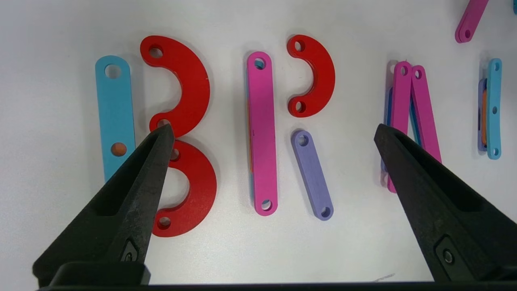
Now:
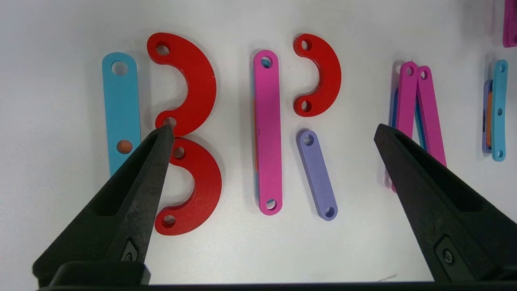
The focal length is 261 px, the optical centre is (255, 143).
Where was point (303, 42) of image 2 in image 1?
[296, 43]
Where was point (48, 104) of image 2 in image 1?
[42, 108]
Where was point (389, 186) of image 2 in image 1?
[385, 185]
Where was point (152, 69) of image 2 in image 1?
[145, 72]
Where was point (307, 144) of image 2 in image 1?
[301, 144]
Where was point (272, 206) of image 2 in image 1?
[267, 206]
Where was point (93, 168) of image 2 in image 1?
[87, 171]
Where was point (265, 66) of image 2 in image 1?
[259, 67]
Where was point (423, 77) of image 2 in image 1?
[417, 77]
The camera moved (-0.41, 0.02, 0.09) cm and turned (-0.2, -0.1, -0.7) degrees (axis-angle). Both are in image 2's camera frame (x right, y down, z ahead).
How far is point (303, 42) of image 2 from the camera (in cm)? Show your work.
In image 1: (296, 43)
Lens distortion: small
With the camera's turn undone = (296, 43) rotated by (0.2, 0.1, 0.7) degrees = (298, 42)
Parallax in x = 298 - 303 = -5 px, too small to triangulate
Estimated depth ≈ 22.1 cm
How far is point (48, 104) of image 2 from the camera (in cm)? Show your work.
In image 1: (42, 108)
Lens distortion: small
With the camera's turn undone = (42, 108) rotated by (0.2, 0.1, 0.7) degrees = (43, 105)
Parallax in x = 43 - 48 = -5 px, too small to triangulate
Estimated depth ≈ 16.3 cm
